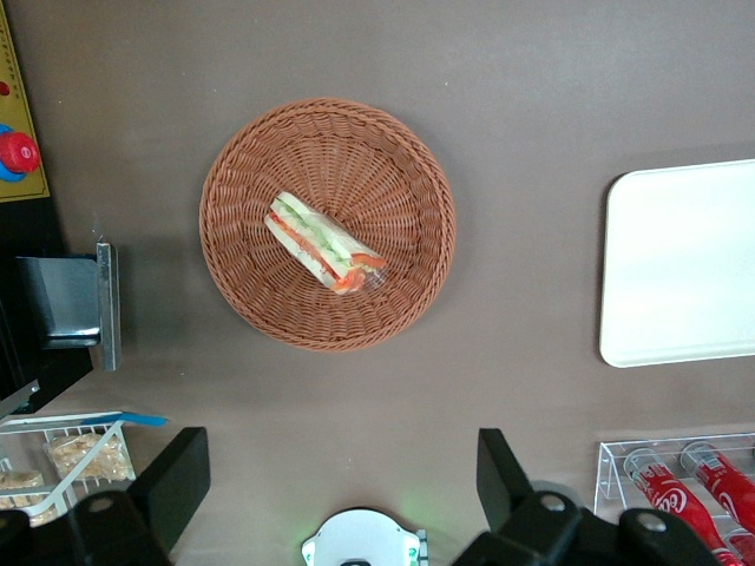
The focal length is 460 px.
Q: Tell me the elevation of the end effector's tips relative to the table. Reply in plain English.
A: To bring its tips level with the table, the hand must descend 43.3 centimetres.
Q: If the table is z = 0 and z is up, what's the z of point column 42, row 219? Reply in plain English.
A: Relative to the table, the height of point column 42, row 219 is 3.4 centimetres.
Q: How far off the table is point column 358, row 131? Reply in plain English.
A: Measured up from the table, point column 358, row 131 is at 2.9 centimetres.
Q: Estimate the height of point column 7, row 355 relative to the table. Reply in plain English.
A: Measured up from the table, point column 7, row 355 is at 14.3 centimetres.
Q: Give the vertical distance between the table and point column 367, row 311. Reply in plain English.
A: Relative to the table, the height of point column 367, row 311 is 2.3 centimetres.
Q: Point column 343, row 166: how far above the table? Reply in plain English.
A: Measured up from the table, point column 343, row 166 is at 1.6 centimetres.
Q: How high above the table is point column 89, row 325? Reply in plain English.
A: Relative to the table, the height of point column 89, row 325 is 7.0 centimetres.
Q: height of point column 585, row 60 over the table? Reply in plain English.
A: Measured up from the table, point column 585, row 60 is at 0.0 centimetres.
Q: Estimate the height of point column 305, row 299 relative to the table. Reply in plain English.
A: Relative to the table, the height of point column 305, row 299 is 1.5 centimetres.
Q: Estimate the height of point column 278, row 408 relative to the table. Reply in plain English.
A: Measured up from the table, point column 278, row 408 is at 0.0 centimetres.
